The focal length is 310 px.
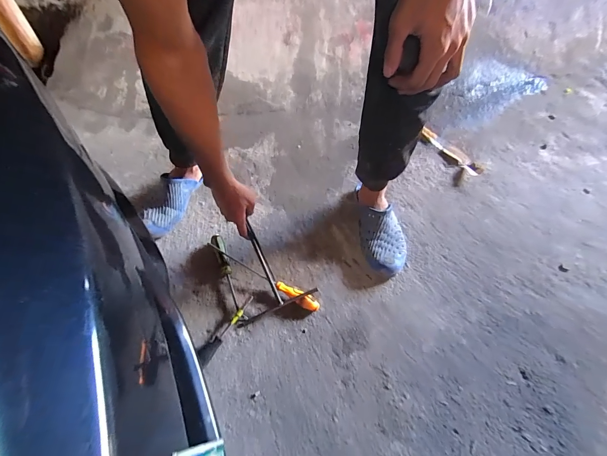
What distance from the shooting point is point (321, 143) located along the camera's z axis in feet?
3.20

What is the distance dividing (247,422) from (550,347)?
0.66 meters

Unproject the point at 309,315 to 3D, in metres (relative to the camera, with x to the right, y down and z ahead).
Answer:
(0.013, 0.197, 0.698)

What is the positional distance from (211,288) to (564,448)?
0.77 m

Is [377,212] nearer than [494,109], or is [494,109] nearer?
[377,212]

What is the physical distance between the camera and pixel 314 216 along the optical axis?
82.1 cm

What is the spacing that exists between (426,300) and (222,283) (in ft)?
1.58

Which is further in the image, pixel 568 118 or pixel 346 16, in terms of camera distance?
pixel 346 16

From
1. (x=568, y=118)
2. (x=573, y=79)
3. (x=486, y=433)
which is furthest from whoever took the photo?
(x=573, y=79)

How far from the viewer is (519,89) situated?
1.13 metres

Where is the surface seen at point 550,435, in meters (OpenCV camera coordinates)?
(0.471, 0.395, 0.591)

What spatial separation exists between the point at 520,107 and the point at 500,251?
0.64 m

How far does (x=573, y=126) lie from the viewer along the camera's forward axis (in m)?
1.02

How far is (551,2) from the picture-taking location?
1276 millimetres

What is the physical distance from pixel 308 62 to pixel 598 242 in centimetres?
101.8

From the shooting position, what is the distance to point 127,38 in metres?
1.05

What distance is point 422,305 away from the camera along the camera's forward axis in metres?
0.72

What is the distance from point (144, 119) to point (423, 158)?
2.936 feet

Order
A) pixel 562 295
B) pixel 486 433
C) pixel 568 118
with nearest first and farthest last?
pixel 486 433 → pixel 562 295 → pixel 568 118

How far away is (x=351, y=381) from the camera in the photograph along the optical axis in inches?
24.84

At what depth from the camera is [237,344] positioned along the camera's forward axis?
2.171 ft

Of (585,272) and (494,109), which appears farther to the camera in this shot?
(494,109)

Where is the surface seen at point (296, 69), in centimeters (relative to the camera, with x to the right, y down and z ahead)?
(-2.4, -55.9, 109.7)
